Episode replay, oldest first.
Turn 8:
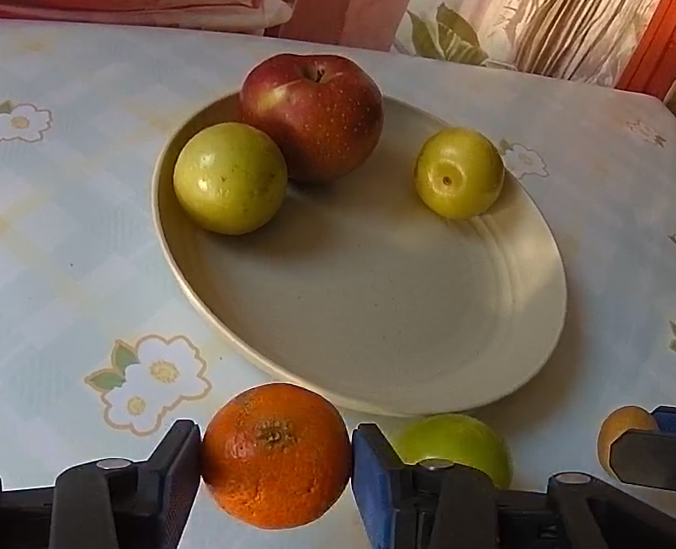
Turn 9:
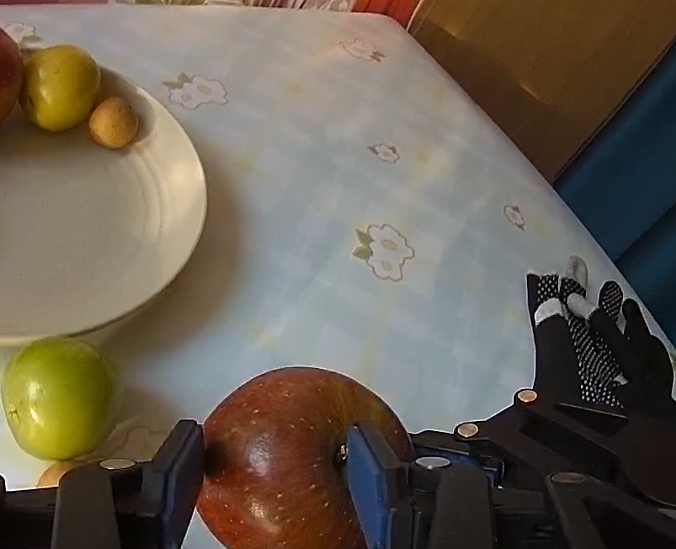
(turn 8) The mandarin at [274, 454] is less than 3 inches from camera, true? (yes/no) no
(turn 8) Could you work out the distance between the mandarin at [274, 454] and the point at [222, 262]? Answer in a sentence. That's roughly 5.4 inches.
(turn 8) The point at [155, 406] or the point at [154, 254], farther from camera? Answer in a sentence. I'd go with the point at [154, 254].
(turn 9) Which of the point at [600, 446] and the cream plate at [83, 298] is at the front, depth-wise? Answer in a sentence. The point at [600, 446] is in front.
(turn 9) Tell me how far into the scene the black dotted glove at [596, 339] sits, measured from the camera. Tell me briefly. About 15.7 inches.
